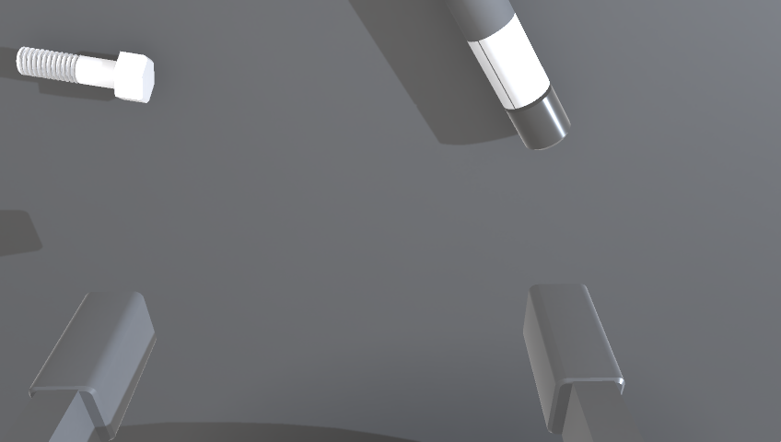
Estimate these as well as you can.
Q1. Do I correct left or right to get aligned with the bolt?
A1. left

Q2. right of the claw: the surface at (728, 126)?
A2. yep

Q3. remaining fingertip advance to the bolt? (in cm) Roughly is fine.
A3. 5 cm

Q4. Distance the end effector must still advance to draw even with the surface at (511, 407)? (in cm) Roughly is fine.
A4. 5 cm

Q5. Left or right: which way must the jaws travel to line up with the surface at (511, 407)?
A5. right

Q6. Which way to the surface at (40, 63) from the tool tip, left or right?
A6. left

